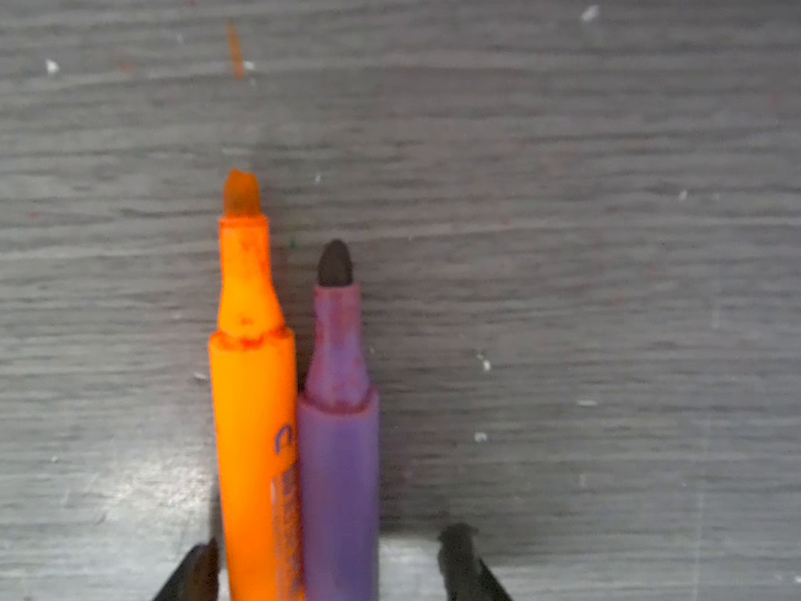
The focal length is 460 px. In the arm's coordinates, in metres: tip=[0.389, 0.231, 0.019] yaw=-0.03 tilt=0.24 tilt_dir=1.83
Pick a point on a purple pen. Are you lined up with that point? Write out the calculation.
Purple pen: at (338, 414)
Spot straight below the gripper: (331, 566)
Offset right in the picture ≈ 0.002 m
Offset up in the picture ≈ 0.036 m
Picture right, in the arm's axes = (cos(yaw), sin(yaw)) = (cos(-0.03), sin(-0.03)) = (1.000, -0.030)
Picture up, in the arm's axes = (-sin(yaw), cos(yaw)) = (0.030, 1.000)
Move = offset right × picture right + offset up × picture up = 0.002 × (1.000, -0.030) + 0.036 × (0.030, 1.000) = (0.003, 0.036) m
Goal = tip + move = (0.389, 0.231) + (0.003, 0.036) = (0.392, 0.267) m
Distance to move = √(0.003² + 0.036²) = 0.036 m
Lined up (within 0.02 m)? 0.036 ≥ 0.02, so no
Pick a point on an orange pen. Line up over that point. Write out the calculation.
Orange pen: at (252, 343)
Spot straight below the gripper: (331, 566)
Offset right in the picture ≈ -0.012 m
Offset up in the picture ≈ 0.048 m
Picture right, in the arm's axes = (cos(yaw), sin(yaw)) = (cos(-0.03), sin(-0.03)) = (1.000, -0.030)
Picture up, in the arm's axes = (-sin(yaw), cos(yaw)) = (0.030, 1.000)
Move = offset right × picture right + offset up × picture up = -0.012 × (1.000, -0.030) + 0.048 × (0.030, 1.000) = (-0.011, 0.048) m
Goal = tip + move = (0.389, 0.231) + (-0.011, 0.048) = (0.378, 0.279) m
Distance to move = √((-0.011)² + 0.048²) = 0.049 m
Already lined up (within 0.02 m)? 0.049 ≥ 0.02, so no
